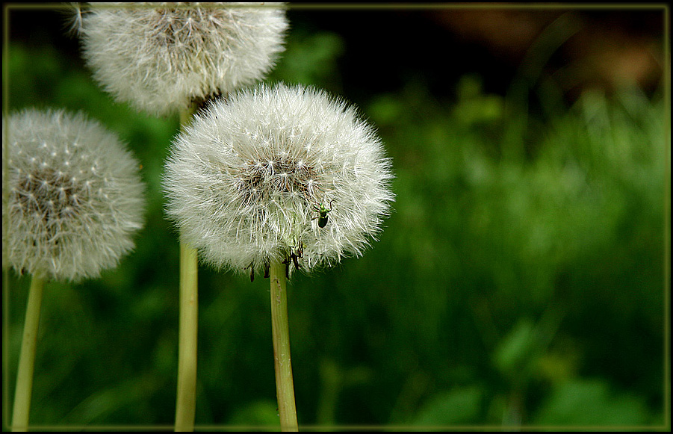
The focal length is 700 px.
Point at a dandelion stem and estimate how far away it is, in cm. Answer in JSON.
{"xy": [187, 324], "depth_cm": 14.8}
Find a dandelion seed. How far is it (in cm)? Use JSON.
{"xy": [278, 181], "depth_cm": 14.0}
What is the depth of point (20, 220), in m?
0.157
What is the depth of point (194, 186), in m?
0.142
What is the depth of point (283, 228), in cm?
13.7
